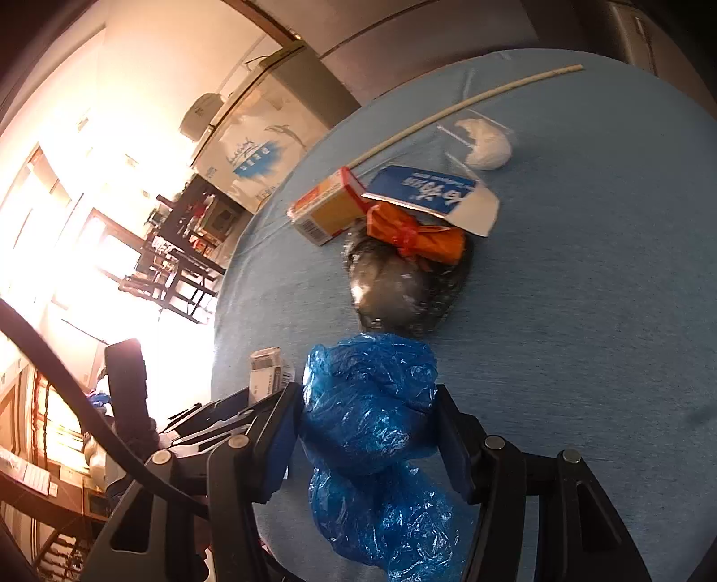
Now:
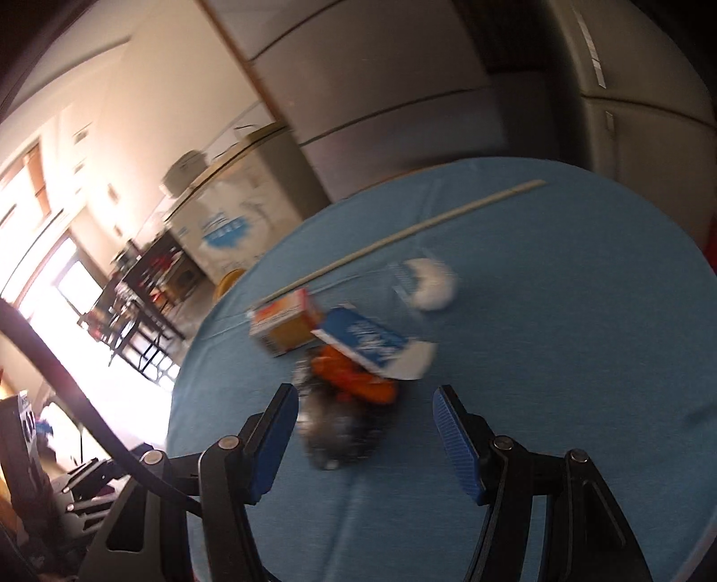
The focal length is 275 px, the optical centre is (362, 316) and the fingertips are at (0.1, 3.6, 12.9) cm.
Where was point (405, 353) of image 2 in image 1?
[474, 196]
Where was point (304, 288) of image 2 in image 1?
[345, 167]
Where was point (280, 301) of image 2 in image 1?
[321, 185]
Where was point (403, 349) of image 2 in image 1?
[471, 192]
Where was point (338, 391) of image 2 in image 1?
[395, 249]
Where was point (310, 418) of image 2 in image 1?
[363, 284]
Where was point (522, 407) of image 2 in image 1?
[608, 264]
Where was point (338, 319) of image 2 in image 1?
[391, 177]
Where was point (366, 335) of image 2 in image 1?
[426, 184]
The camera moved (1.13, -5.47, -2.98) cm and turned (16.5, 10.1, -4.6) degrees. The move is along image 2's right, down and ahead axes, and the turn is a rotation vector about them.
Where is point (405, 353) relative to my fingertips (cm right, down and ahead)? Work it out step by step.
Same point in image 1: (474, 196)
Lens distortion: too large to triangulate
Depth by eye ≈ 21.9 cm
Right of the camera = (x - centre x) * depth / focal length = (405 - 362) * 21.9 / 275 = 3.4 cm
Down from the camera = (y - centre y) * depth / focal length = (353 - 316) * 21.9 / 275 = 2.9 cm
Offset = (right, down, depth) - fingertips = (3.4, 2.9, 21.9) - (0.1, 3.6, 12.9) = (3.3, -0.7, 9.0) cm
Would the fingertips close on that exact spot? no
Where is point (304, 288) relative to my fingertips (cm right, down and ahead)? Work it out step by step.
Same point in image 1: (345, 167)
Lens distortion: too large to triangulate
Depth by eye ≈ 35.2 cm
Right of the camera ≈ -7.7 cm
Down from the camera ≈ -3.6 cm
Offset = (right, down, depth) - fingertips = (-7.7, -3.6, 35.2) - (0.1, 3.6, 12.9) = (-7.8, -7.2, 22.3) cm
Would the fingertips close on that exact spot? no
